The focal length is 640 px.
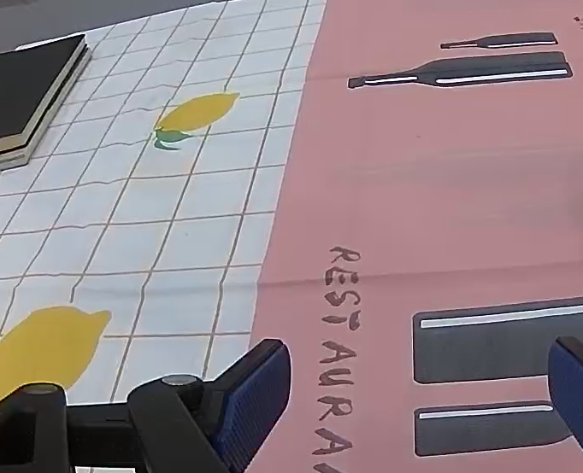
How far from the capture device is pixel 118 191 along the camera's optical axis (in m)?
0.458

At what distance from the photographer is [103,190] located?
18.22 inches

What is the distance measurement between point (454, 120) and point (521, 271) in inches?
6.06

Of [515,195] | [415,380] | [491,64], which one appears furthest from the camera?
[491,64]

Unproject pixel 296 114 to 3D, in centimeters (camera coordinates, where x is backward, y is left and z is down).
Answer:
(-48.3, -0.2, -9.3)

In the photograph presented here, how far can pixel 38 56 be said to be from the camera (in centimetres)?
64.5

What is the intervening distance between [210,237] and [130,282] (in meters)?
0.058

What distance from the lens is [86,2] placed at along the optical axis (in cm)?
169.1

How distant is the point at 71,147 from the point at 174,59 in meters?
0.151

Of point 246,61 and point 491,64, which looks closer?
point 491,64

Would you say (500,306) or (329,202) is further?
(329,202)

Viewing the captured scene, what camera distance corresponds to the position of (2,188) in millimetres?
506

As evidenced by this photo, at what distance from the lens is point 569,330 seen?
28.5 cm

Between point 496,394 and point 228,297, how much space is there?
156mm

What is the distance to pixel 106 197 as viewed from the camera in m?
0.454

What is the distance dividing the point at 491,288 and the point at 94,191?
299 millimetres

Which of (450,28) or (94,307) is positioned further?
(450,28)

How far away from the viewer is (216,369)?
1.044ft

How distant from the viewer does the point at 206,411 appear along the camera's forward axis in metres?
0.099

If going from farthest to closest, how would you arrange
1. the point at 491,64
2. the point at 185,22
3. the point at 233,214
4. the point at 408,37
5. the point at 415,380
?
the point at 185,22 > the point at 408,37 > the point at 491,64 > the point at 233,214 > the point at 415,380

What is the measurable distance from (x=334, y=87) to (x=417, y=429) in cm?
31.5

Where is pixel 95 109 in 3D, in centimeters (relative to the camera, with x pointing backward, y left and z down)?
(-56.8, 18.6, -11.4)

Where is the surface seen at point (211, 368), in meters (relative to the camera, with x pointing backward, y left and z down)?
(-0.319, 0.042, 0.067)
